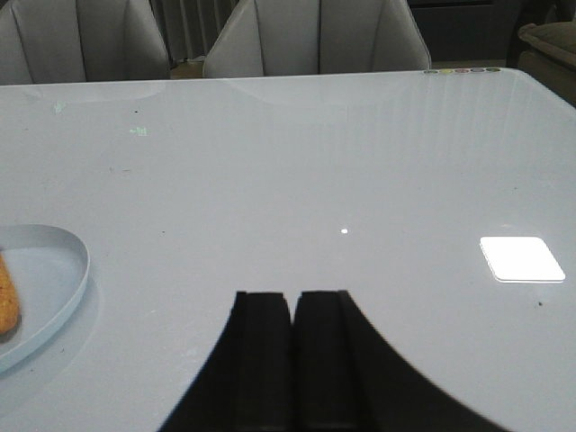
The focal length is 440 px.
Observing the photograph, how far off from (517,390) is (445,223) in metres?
0.179

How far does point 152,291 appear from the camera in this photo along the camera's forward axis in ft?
1.199

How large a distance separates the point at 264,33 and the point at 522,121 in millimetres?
588

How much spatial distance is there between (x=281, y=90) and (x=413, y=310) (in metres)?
0.557

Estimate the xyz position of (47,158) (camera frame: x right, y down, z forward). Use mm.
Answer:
(-317, -62, 596)

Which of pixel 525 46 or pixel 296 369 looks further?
pixel 525 46

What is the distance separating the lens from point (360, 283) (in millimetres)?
360

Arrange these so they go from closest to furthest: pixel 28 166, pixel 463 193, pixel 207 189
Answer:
pixel 463 193, pixel 207 189, pixel 28 166

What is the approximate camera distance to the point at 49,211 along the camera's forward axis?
480 millimetres

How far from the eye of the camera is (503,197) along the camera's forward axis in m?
0.459

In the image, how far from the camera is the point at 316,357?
90 millimetres

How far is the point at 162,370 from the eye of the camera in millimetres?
299

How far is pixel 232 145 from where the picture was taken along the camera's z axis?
605mm

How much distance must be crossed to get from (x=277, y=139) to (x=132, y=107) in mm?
294

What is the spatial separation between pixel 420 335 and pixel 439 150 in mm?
311

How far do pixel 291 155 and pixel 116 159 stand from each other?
229 millimetres

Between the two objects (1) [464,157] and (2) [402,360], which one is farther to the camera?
(1) [464,157]

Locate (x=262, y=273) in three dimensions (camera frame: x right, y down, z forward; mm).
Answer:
(-19, 57, 377)

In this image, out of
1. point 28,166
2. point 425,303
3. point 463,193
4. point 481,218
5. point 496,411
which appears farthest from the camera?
point 28,166

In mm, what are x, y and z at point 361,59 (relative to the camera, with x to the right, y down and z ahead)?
(167, -319, 974)

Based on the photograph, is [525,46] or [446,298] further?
[525,46]

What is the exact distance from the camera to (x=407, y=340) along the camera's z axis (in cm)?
31.0

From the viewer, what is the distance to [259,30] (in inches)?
38.84
